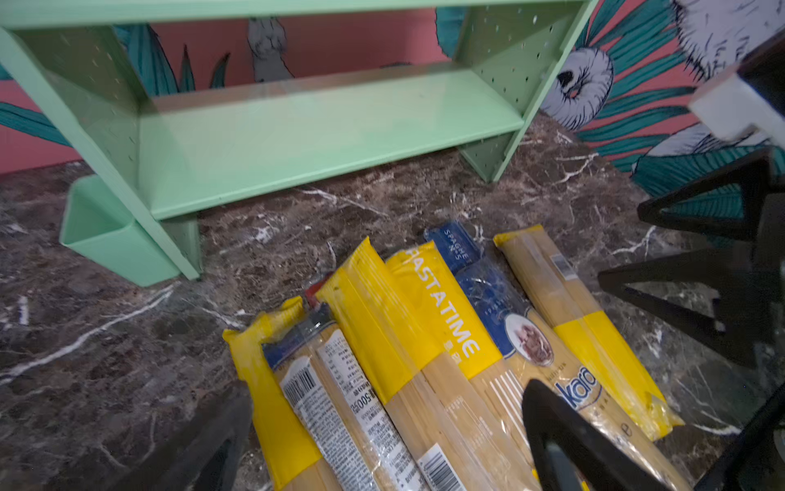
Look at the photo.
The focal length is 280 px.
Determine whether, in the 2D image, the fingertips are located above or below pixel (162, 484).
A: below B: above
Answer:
B
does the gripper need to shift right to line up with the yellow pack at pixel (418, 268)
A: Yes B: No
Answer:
A
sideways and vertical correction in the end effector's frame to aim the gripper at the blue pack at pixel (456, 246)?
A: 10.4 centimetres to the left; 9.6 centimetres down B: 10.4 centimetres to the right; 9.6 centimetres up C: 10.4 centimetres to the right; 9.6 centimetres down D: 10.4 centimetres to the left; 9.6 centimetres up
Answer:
C
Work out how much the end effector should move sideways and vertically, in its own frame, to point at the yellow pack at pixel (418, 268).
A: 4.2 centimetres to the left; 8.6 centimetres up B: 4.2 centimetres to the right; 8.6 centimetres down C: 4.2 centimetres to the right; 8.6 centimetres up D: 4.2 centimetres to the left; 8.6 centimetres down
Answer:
B
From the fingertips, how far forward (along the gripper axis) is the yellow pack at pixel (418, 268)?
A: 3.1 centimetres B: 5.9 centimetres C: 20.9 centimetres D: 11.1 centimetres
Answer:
C
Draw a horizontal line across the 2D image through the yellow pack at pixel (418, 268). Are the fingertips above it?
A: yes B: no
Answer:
B
